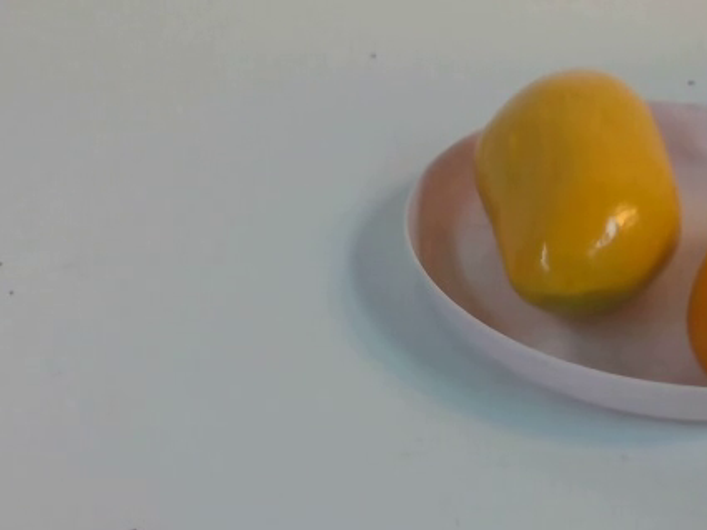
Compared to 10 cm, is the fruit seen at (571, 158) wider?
Nope
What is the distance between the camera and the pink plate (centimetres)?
About 32.2 cm
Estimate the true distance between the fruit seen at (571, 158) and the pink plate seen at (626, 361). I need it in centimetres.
About 6.6 cm
